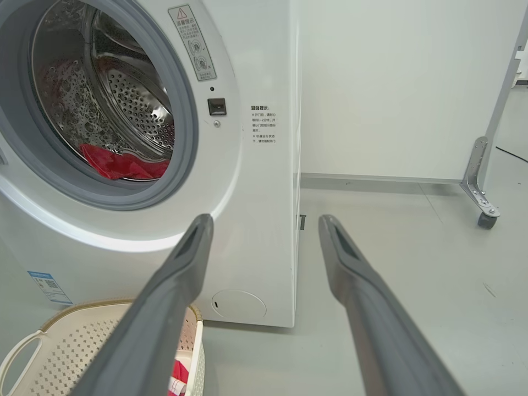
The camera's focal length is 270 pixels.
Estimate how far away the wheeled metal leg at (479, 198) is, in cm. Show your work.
Actual size ≈ 24.2 cm
Endpoints: (472, 149), (484, 228)
Apparent size = √((484 − 472)² + (228 − 149)²) = 80 px
Depth = focal length × actual size / apparent size = 270 × 24.2 / 80 = 81.7 cm
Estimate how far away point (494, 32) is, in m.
0.634
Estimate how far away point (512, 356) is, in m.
0.467
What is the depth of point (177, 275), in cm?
7.7
